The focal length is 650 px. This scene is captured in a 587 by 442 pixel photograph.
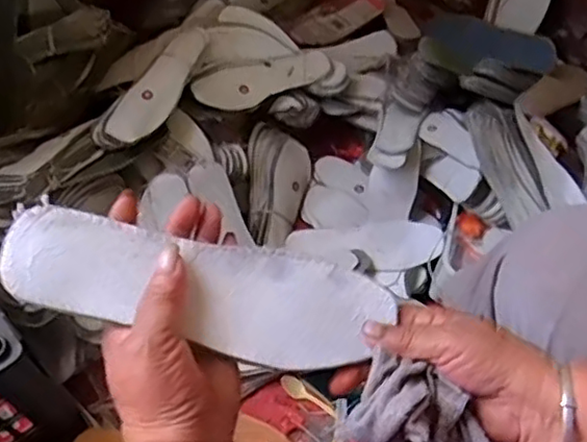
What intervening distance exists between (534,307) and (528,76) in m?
0.664

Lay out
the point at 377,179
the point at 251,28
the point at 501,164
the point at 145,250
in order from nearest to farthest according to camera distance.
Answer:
the point at 145,250
the point at 501,164
the point at 377,179
the point at 251,28

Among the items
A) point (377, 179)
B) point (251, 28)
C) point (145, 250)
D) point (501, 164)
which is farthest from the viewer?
point (251, 28)

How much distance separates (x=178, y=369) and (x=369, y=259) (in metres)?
0.620

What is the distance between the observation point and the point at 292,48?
1051 mm

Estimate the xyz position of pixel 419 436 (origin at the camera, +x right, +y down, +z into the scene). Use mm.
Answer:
(70, 119, 354)

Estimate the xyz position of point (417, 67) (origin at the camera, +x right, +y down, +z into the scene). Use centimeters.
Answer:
(18.3, -22.6, 95.1)

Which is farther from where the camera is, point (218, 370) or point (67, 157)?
point (67, 157)

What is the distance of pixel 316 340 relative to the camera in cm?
39.7

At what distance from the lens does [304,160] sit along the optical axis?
1030 mm

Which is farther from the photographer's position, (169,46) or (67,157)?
(169,46)

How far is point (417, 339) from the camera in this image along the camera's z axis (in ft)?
1.281

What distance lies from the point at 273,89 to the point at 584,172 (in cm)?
47.6

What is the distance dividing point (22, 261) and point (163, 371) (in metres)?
0.096

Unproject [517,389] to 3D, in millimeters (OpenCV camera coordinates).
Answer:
(130, 97, 370)

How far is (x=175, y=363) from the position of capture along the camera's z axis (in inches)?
13.51

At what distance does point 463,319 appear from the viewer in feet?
1.290

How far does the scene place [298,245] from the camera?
953mm

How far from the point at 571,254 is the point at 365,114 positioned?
0.654 metres

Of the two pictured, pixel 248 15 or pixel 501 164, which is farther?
pixel 248 15

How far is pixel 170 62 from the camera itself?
0.945 m

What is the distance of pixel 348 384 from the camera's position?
396mm

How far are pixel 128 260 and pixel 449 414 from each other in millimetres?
204
